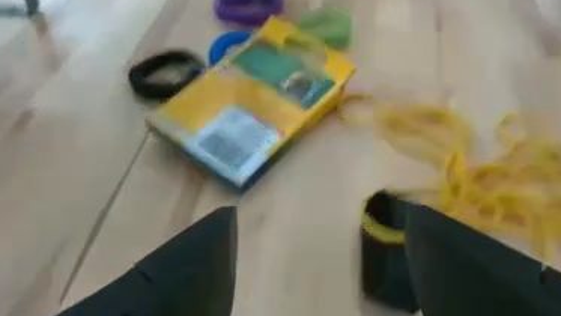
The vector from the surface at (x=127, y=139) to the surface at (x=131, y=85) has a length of 0.046 meters.
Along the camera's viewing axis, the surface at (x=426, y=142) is 0.282 meters out.
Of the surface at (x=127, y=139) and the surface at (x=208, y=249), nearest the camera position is the surface at (x=208, y=249).
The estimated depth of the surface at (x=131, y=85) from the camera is 0.316 meters.
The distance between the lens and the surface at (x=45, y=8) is 0.406 meters.
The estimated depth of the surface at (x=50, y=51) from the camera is 0.358 meters.
